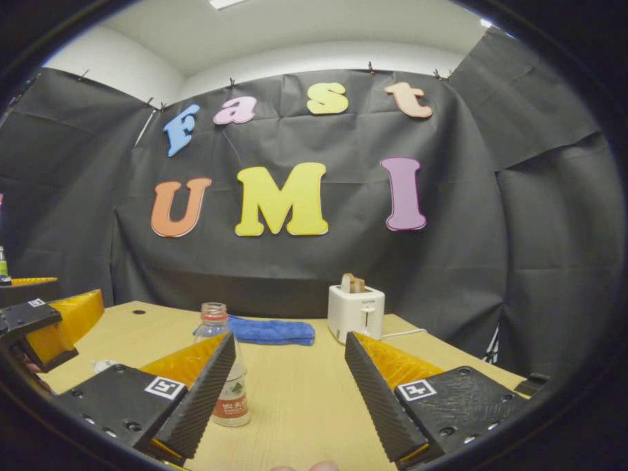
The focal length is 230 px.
pixel (150, 297) distance to camera: 0.768 meters
viewer distance to pixel (198, 251): 0.770 meters
est. distance pixel (198, 251) to pixel (428, 381): 0.862 meters
Euclidean pixel (429, 170)–pixel (472, 224): 0.280 meters
camera range to pixel (428, 381): 0.065 meters
depth to pixel (472, 224): 0.662 meters
